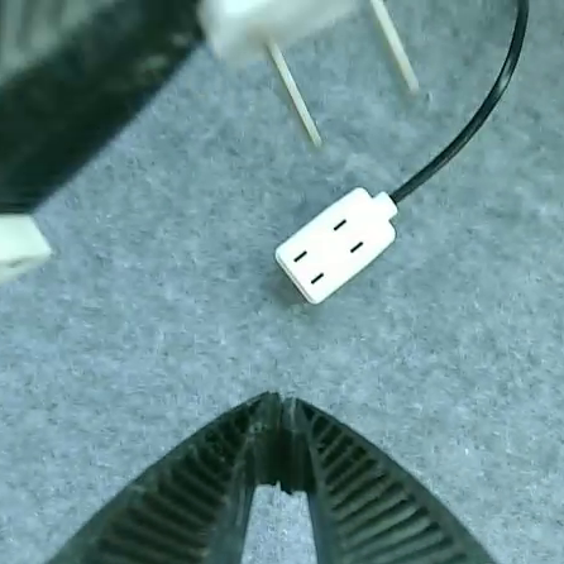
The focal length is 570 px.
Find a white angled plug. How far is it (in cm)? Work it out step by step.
Location: (345, 239)
Edge pixels: (292, 281), (391, 201)
Span in the image = sqrt((391 - 292)^2 + (281 - 201)^2) = 127 px
True span: about 5.7 cm
Depth = focal length * true span / span in the image = 570 * 5.7 / 127 = 25.6 cm
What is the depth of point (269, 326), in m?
0.264
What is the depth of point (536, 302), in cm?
26.9
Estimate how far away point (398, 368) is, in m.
0.266
